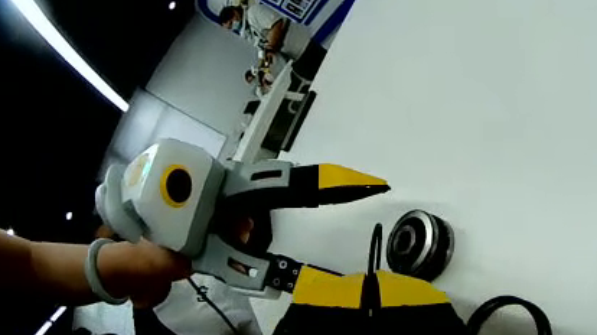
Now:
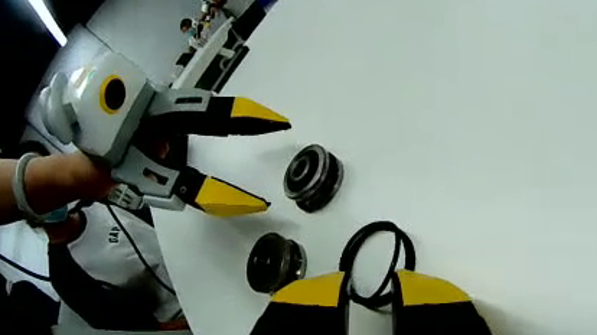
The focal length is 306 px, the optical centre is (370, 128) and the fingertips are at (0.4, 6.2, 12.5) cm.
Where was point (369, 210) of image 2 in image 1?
[490, 274]
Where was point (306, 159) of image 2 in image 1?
[410, 229]
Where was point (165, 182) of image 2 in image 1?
[254, 273]
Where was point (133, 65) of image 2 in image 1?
[194, 149]
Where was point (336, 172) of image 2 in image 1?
[447, 236]
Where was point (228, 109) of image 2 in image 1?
[314, 179]
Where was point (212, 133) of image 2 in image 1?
[299, 205]
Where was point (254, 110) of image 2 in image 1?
[345, 177]
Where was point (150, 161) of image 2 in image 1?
[233, 249]
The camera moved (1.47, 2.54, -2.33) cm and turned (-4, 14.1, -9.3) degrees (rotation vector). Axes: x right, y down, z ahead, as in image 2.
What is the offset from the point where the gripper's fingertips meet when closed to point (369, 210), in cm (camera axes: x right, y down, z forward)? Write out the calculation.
In image 1: (490, 274)
Lens distortion: too large to triangulate
Depth ≈ 17.1 cm
Right of the camera = (x - centre x) × depth / focal length = (369 - 370) × 17.1 / 306 = -0.1 cm
Down from the camera = (y - centre y) × depth / focal length = (210 - 128) × 17.1 / 306 = 4.6 cm
Offset = (right, down, depth) - fingertips = (-0.1, 4.6, 17.1) - (0.4, 6.2, 12.5) = (-0.5, -1.6, 4.6) cm
Is that point where the fingertips would close? no
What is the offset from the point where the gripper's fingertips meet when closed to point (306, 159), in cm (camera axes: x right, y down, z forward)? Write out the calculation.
In image 1: (410, 229)
Lens distortion: small
With the camera's turn undone = (410, 229) rotated by (4, -14.1, 9.3) degrees = (320, 205)
Parallax in y = 205 - 159 = 46 px
Pixels from centre = 205 - 128 = 77 px
Depth = (focal length × move down - pixels from centre × move ahead) / parallax = (306 × 2.54 - 77 × (-2.33)) / 46 = (777.24 - (-179.41)) / 46 = 956.65 / 46 = 20.8 cm
Right of the camera = (x - centre x) × depth / focal length = (306 - 370) × 20.8 / 306 = -4.4 cm
Down from the camera = (y - centre y) × depth / focal length = (159 - 128) × 20.8 / 306 = 2.1 cm
Offset = (right, down, depth) - fingertips = (-4.4, 2.1, 20.8) - (0.4, 6.2, 12.5) = (-4.8, -4.1, 8.3) cm
Is that point where the fingertips would close? no
